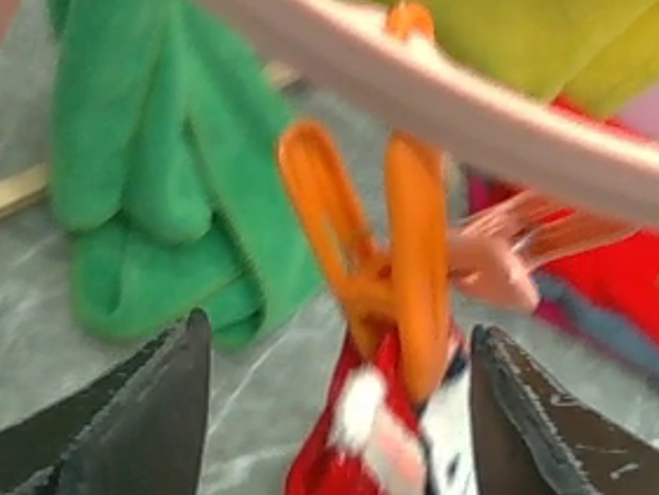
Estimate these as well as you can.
Judge whether pixel 324,397 lies more than 87 centimetres away from the camera. Return a boolean. -> False
If you stretched a string from pixel 252,233 straight to pixel 188,78, how long would it be (cm)? Roughly is fine. Spell it out. -> Ten centimetres
Distance from camera: which is greater, pixel 617,402 or pixel 5,435? -> Pixel 617,402
